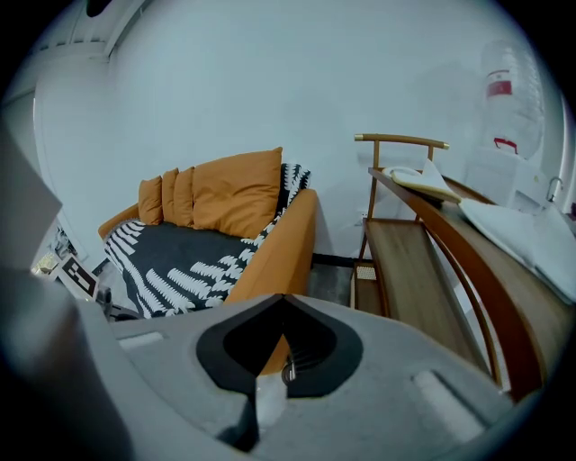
the blanket @ 171,260 distance from lens: 47 cm
the point at 184,166 depth value: 74 cm
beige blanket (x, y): not in the image
